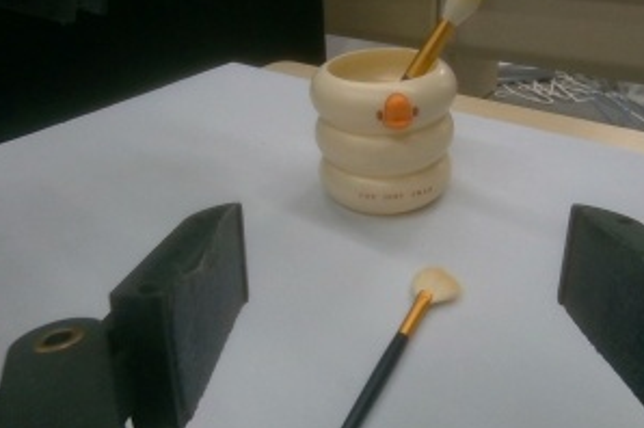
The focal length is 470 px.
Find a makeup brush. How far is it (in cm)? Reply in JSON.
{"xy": [435, 288], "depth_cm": 27.2}
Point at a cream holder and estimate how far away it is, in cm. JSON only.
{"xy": [385, 124], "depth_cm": 29.5}
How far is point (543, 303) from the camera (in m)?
0.266
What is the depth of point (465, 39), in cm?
172.5
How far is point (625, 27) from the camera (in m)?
1.430
